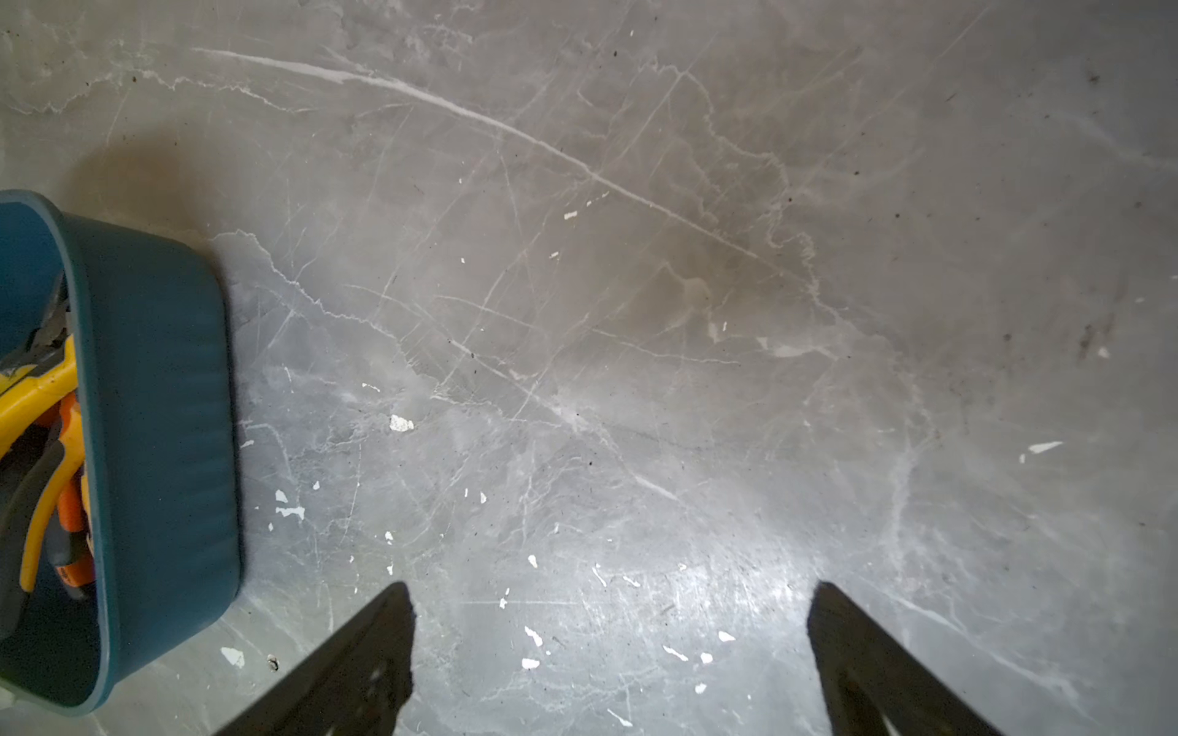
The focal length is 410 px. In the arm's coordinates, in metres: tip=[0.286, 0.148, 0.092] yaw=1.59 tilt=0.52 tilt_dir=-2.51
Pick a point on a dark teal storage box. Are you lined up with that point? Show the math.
Dark teal storage box: pixel (145, 292)
Where the gripper would land: (668, 488)
Gap right in the picture ≈ -0.260 m
Gap up in the picture ≈ 0.080 m
Picture right, in the arm's axes = (cos(yaw), sin(yaw)) = (cos(1.59), sin(1.59)) = (-0.019, 1.000)
Picture up, in the arm's axes = (-sin(yaw), cos(yaw)) = (-1.000, -0.019)
Move = gap right × picture right + gap up × picture up = -0.260 × (-0.019, 1.000) + 0.080 × (-1.000, -0.019) = (-0.075, -0.262) m
Goal = tip + move = (0.286, 0.148) + (-0.075, -0.262) = (0.211, -0.114) m
Length of the move = √((-0.075)² + (-0.262)²) = 0.273 m
Lined up (within 0.02 m)? 0.273 ≥ 0.02, so no
